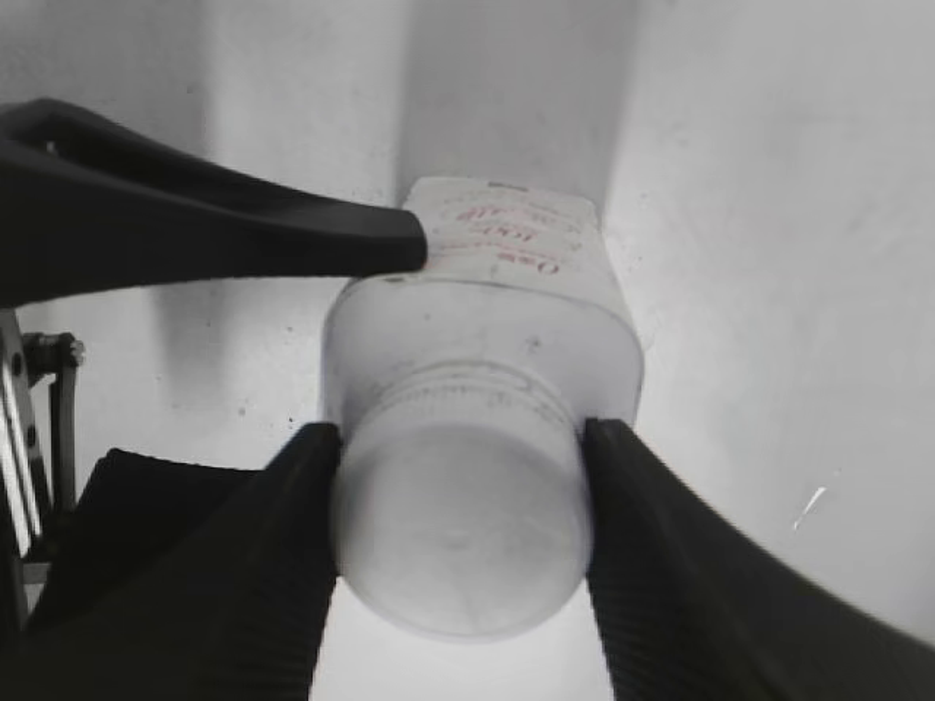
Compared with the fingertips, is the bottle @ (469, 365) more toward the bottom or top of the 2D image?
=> top
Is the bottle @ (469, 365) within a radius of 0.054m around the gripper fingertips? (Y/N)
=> Y
